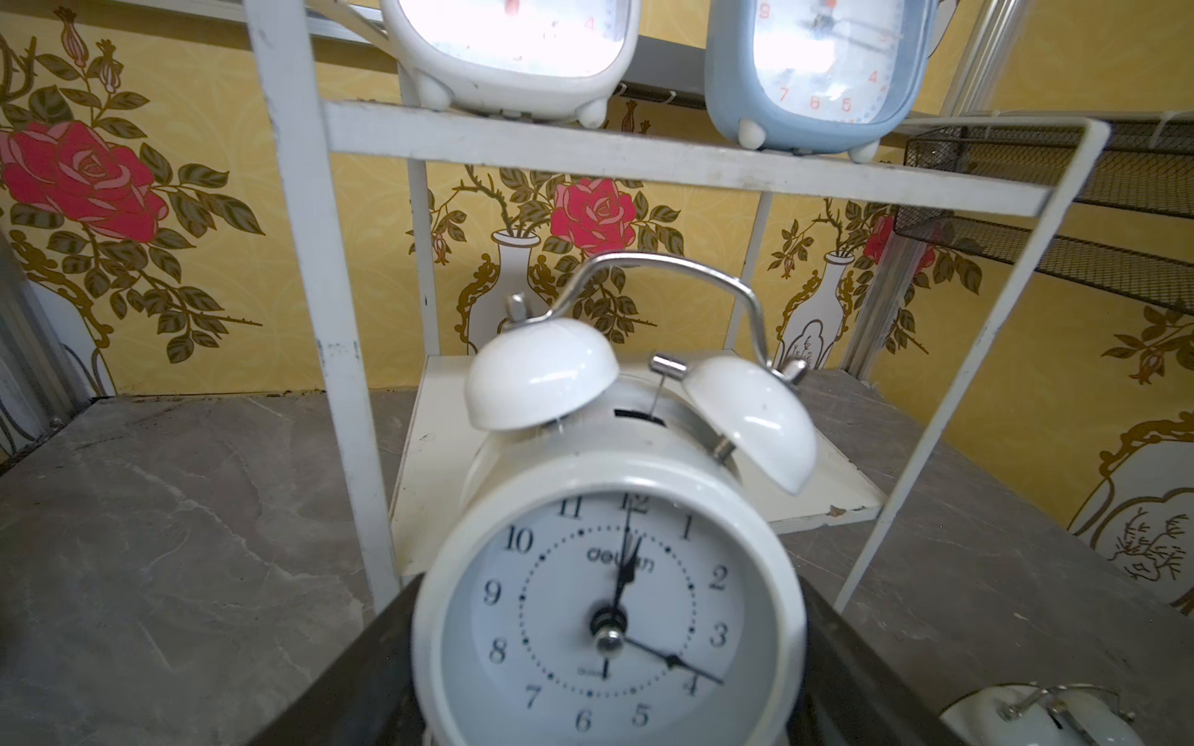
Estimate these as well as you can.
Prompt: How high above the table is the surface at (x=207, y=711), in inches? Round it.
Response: ~0 in

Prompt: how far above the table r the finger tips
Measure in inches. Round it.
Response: ~10 in

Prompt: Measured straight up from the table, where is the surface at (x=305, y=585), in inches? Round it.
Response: ~0 in

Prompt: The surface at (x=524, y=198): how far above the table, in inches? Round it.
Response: ~10 in

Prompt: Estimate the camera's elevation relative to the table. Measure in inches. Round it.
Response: ~13 in

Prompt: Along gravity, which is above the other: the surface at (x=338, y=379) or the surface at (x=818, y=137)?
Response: the surface at (x=818, y=137)

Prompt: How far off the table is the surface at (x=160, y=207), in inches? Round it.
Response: ~8 in

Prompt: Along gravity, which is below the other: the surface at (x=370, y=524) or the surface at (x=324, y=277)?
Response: the surface at (x=370, y=524)

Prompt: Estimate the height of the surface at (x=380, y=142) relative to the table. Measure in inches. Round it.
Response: ~13 in

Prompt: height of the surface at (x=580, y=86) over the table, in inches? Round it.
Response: ~14 in

